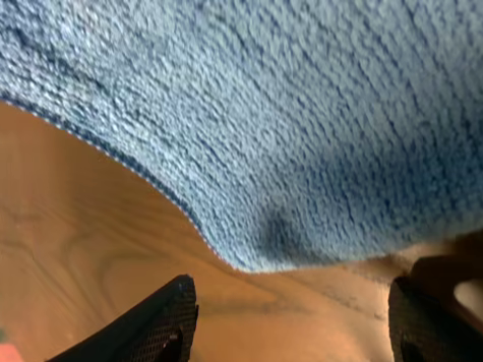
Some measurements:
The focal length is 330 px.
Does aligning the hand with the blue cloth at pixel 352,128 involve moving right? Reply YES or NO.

YES.

